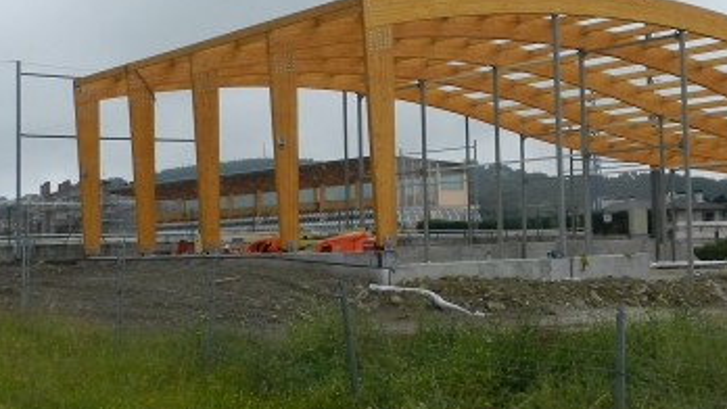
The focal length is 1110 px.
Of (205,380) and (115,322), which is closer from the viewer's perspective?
(205,380)

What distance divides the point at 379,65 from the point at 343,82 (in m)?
9.80

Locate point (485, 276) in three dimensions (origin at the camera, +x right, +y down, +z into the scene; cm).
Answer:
(242, 142, 2181)

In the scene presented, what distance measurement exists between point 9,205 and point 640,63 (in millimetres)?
17813

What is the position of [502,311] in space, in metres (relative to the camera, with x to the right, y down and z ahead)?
(2.21, 1.71, 17.51)

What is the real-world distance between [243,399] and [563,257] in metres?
14.3

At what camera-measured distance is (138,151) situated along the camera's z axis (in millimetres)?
31519

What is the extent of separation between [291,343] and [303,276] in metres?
9.64

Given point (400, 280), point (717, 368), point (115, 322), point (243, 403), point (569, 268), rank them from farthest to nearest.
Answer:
point (569, 268), point (400, 280), point (115, 322), point (243, 403), point (717, 368)

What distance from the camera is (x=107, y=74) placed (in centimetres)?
3162

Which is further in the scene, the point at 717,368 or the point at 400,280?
the point at 400,280

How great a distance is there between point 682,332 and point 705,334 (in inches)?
11.3

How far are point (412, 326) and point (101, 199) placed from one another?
21201mm

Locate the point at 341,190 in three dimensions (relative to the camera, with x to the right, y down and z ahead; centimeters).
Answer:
(-71, -48, 3878)

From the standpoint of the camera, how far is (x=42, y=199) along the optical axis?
115ft

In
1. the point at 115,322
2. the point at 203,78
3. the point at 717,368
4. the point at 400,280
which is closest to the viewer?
the point at 717,368

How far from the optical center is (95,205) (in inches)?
1301

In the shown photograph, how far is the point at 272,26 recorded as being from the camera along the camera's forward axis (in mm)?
24594

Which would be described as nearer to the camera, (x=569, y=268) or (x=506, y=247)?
(x=569, y=268)

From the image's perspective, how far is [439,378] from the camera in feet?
33.6

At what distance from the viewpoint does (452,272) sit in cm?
2183

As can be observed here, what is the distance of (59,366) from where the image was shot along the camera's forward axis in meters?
12.2

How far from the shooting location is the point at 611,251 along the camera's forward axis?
119ft
